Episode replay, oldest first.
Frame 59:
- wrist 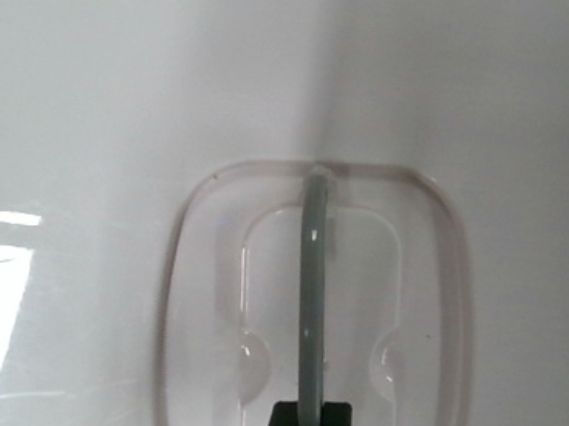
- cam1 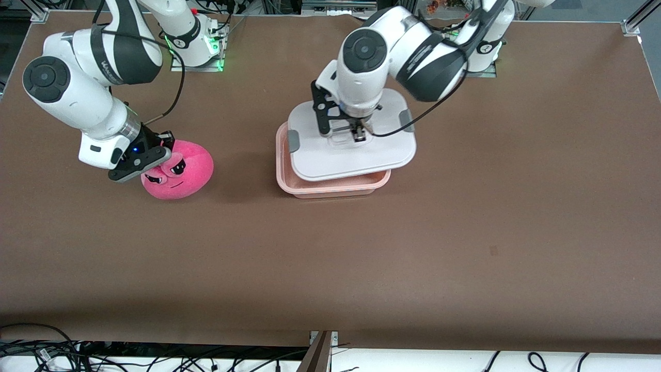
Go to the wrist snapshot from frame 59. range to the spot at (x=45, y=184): 199 millimeters.
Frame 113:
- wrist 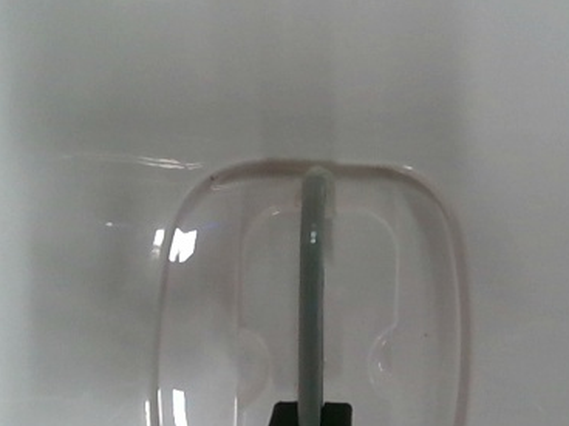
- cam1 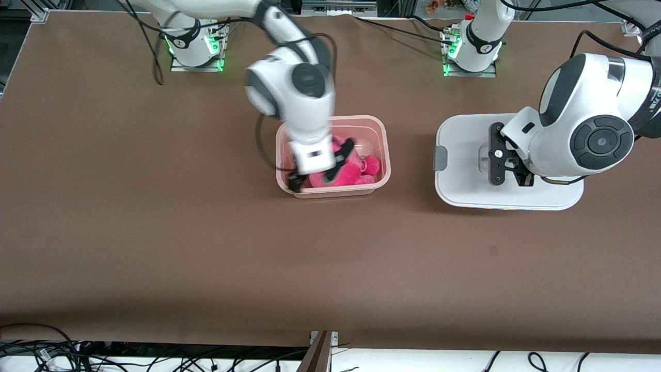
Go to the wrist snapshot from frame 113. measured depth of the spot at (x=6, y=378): 194 millimeters.
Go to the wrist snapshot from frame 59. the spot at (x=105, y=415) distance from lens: 205 millimeters.
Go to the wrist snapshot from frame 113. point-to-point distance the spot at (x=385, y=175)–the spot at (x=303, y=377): 85 millimeters.
